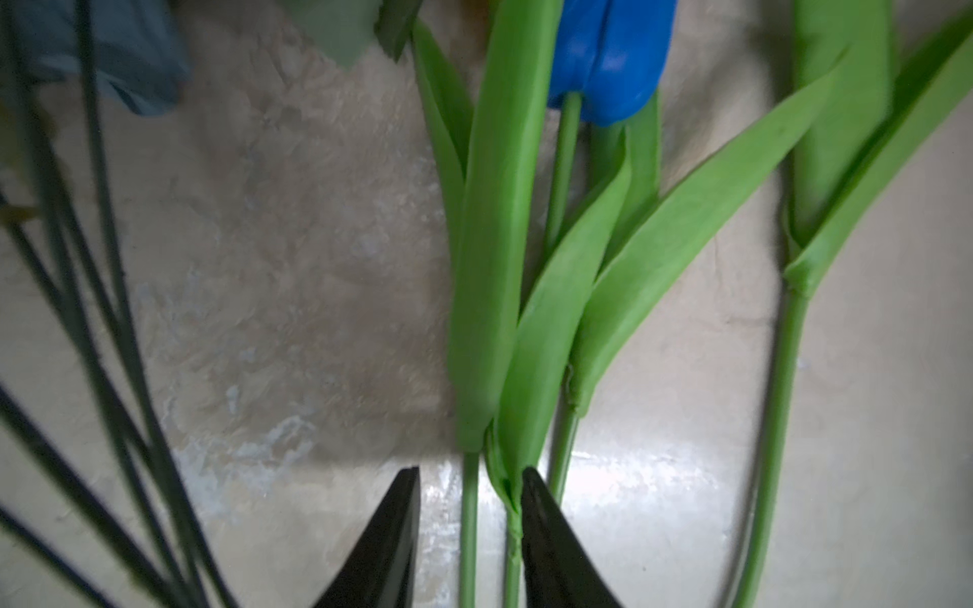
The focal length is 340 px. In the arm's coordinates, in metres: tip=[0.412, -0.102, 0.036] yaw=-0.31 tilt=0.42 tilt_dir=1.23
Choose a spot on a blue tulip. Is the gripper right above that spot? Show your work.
Blue tulip: pixel (611, 57)
Where the gripper would land: (463, 459)
Offset right in the image ≈ 0.032 m
Offset up in the image ≈ 0.101 m
Image right, in the arm's axes = (cos(yaw), sin(yaw)) = (cos(-0.31), sin(-0.31)) = (0.952, -0.305)
Image up, in the arm's axes = (-sin(yaw), cos(yaw)) = (0.305, 0.952)
Move = offset right × image right + offset up × image up = 0.032 × (0.952, -0.305) + 0.101 × (0.305, 0.952) = (0.061, 0.086) m
New position = tip + move = (0.412, -0.102) + (0.061, 0.086) = (0.473, -0.016) m
Length of the move = √(0.061² + 0.086²) = 0.105 m
Lined up (within 0.02 m)? 0.105 ≥ 0.02, so no
